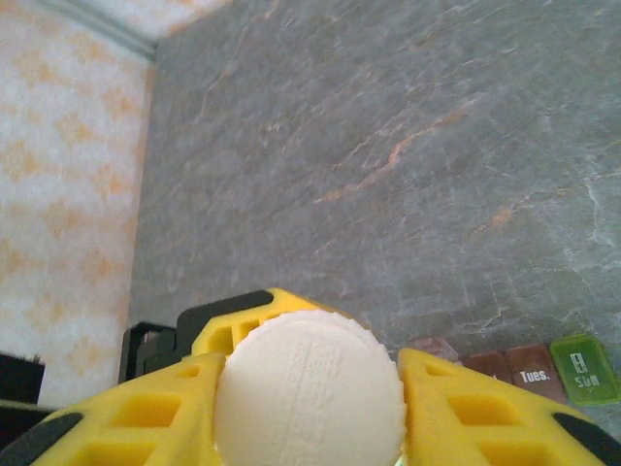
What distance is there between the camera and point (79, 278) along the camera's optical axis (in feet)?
1.96

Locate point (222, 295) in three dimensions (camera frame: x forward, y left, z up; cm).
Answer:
(47.7, 11.5, -8.3)

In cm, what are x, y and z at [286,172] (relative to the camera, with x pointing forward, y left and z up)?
(44.2, 3.2, 6.7)

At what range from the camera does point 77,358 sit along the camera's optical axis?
0.59 metres

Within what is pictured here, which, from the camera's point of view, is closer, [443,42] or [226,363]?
[226,363]

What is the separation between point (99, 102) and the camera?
63.4cm

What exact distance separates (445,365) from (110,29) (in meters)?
0.76

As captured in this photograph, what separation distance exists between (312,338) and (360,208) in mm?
303

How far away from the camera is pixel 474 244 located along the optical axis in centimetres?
31.0

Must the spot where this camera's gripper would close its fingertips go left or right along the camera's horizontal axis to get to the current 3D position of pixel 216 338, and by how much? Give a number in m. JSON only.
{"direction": "left", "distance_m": 0.036}

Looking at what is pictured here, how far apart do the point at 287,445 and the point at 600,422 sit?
0.897 ft

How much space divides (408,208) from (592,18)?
0.645 feet

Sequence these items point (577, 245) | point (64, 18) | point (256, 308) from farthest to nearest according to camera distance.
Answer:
point (64, 18)
point (577, 245)
point (256, 308)

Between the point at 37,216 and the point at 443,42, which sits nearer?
the point at 443,42

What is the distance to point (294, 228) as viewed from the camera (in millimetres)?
424

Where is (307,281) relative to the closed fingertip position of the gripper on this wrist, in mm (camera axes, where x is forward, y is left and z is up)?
(310, 8, -19)

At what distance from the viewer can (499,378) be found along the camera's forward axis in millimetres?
266

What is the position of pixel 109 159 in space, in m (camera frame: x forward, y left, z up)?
(0.643, 0.351, 0.120)

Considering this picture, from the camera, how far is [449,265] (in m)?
0.32

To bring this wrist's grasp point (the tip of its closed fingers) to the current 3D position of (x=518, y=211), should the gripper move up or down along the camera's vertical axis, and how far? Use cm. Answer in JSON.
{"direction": "up", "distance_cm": 5.0}

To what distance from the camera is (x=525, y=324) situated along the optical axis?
11.06 inches

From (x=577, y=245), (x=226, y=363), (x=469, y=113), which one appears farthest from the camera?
(x=469, y=113)

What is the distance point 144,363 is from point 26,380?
40 millimetres

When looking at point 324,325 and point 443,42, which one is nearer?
point 324,325

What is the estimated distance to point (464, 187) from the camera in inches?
12.65

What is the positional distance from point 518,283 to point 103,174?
2.077 ft

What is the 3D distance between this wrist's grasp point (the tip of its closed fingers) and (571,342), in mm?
228
